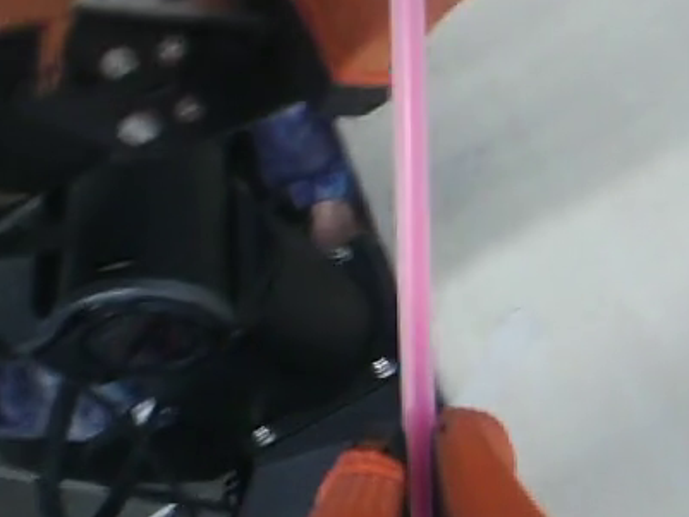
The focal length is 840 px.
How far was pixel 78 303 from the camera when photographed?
0.30 meters

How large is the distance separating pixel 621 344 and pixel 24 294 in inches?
9.63

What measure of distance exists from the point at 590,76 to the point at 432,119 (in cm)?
9.3

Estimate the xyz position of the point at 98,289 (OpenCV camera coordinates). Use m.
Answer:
(-0.085, 0.011, 0.303)

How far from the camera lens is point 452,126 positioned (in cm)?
47.4

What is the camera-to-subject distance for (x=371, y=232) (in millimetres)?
459

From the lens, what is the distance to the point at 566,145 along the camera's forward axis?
428 millimetres

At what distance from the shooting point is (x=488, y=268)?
0.42 m

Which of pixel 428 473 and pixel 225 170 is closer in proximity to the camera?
pixel 428 473

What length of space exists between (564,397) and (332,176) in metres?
0.19

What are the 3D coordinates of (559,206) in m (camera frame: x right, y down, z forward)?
(0.107, -0.026, 0.414)

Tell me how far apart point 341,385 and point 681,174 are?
0.19 metres

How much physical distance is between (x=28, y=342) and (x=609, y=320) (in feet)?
0.78

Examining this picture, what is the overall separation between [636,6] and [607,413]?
228 mm

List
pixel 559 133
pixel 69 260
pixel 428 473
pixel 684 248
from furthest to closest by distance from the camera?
pixel 559 133, pixel 684 248, pixel 69 260, pixel 428 473

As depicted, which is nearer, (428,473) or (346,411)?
(428,473)

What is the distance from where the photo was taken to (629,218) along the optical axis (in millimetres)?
390

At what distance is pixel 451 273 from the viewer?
428 mm

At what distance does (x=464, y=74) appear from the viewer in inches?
19.19

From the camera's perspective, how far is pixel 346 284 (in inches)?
16.06

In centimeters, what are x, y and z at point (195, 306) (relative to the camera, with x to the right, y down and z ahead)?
(-5.3, 1.7, 31.0)

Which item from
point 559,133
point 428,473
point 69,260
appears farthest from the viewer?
point 559,133

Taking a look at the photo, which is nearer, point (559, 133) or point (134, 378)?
point (134, 378)
